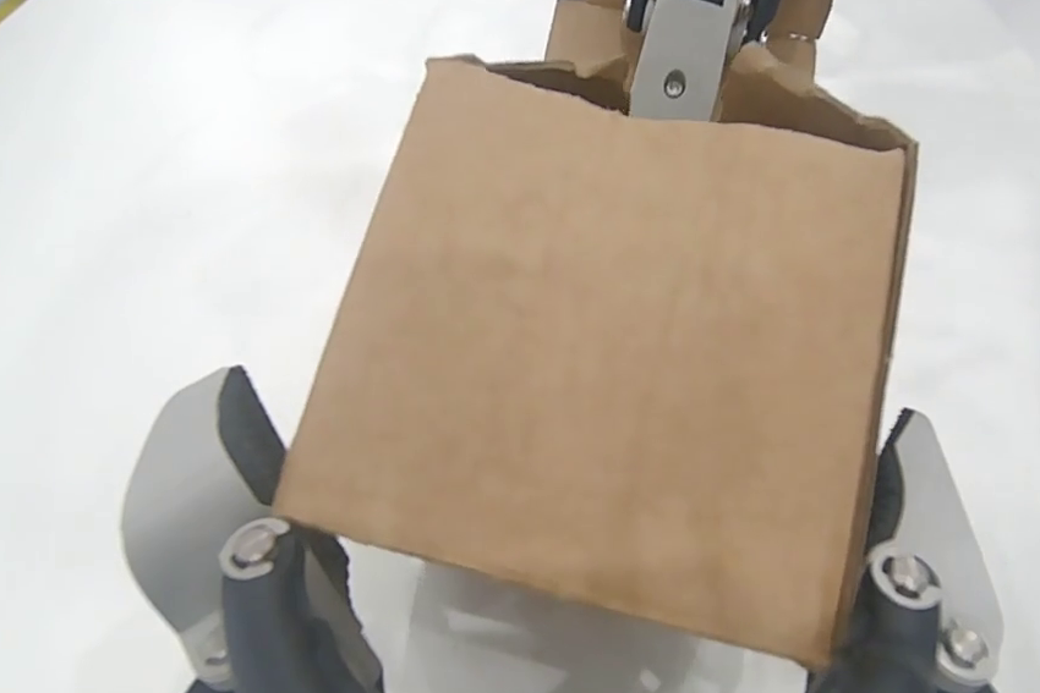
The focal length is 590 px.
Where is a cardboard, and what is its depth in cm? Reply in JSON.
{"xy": [603, 368], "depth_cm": 8.8}
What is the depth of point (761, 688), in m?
0.139
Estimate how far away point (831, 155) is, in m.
0.098
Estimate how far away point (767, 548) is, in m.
0.082
